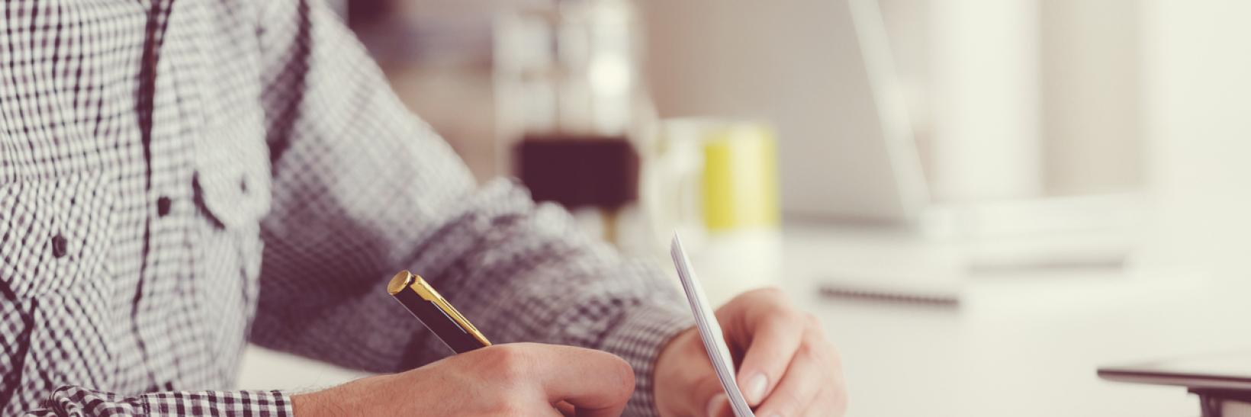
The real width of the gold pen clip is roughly 0.005 m.
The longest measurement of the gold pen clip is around 0.048 m.
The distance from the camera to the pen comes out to 0.776 m.
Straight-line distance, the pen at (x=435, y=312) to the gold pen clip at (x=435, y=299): 0.009 m.
